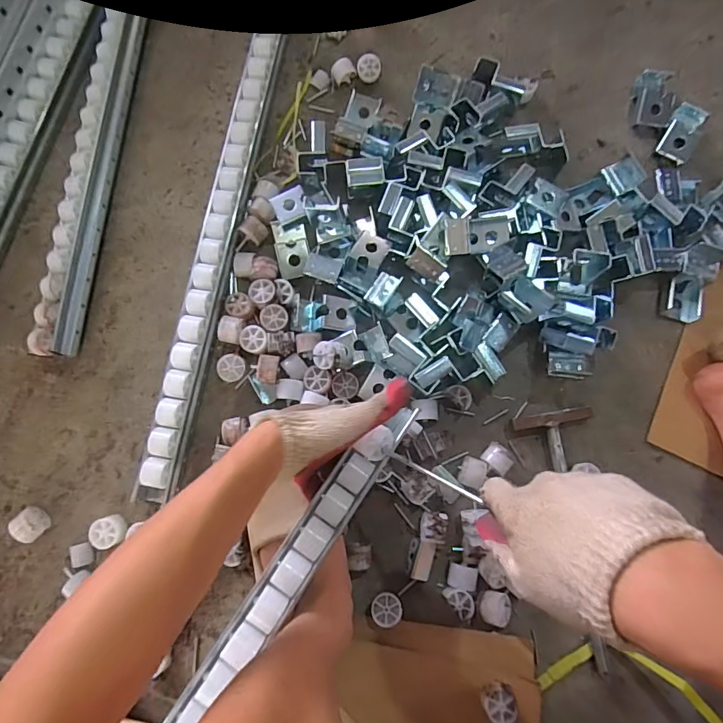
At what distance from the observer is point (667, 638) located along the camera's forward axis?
0.209 meters

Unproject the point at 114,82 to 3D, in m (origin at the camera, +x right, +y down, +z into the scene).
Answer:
(-0.350, -0.395, 0.642)

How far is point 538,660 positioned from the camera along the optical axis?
51.9cm

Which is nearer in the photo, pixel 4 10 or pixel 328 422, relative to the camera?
pixel 328 422

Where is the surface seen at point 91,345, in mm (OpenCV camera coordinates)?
(-357, -22, 601)

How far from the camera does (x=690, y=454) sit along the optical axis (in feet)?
1.904

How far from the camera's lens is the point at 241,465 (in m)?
0.332

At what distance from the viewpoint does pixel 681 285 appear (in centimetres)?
61.4

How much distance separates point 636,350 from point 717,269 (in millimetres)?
148

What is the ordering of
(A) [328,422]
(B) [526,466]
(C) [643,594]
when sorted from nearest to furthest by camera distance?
(C) [643,594] → (A) [328,422] → (B) [526,466]

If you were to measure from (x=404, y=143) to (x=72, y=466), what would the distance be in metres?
0.608

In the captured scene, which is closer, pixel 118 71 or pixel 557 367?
pixel 557 367

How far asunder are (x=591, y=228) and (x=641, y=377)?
207 mm

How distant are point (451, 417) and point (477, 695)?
0.310m

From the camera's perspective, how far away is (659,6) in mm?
743

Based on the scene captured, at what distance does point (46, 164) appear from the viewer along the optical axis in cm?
65.3

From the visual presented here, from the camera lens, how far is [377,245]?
2.003 ft

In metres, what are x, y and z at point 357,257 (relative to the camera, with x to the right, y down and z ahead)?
(-0.006, -0.138, 0.604)

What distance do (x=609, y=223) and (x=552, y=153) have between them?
0.138 meters

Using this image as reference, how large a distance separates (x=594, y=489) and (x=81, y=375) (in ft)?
1.968

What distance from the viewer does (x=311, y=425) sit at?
380 mm

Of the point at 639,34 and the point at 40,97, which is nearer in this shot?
the point at 40,97

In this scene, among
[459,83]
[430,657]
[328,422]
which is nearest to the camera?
[328,422]
